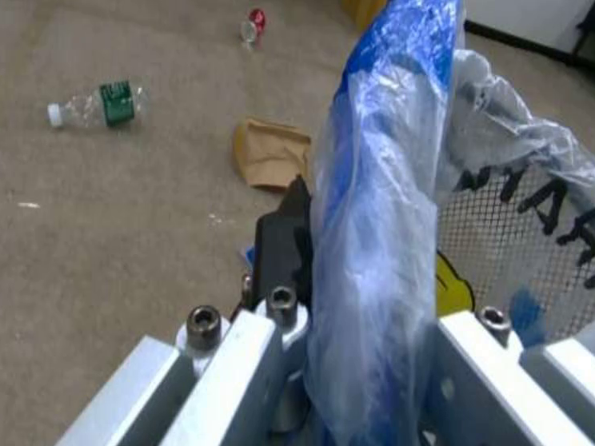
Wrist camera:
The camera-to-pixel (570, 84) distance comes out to 217 centimeters.
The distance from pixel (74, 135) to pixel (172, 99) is 24 centimeters.
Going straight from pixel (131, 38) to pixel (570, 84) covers 227 centimeters.
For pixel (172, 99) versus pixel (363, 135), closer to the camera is pixel (363, 135).
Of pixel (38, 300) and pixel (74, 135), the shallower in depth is pixel (38, 300).
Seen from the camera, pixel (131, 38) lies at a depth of 100 centimeters.
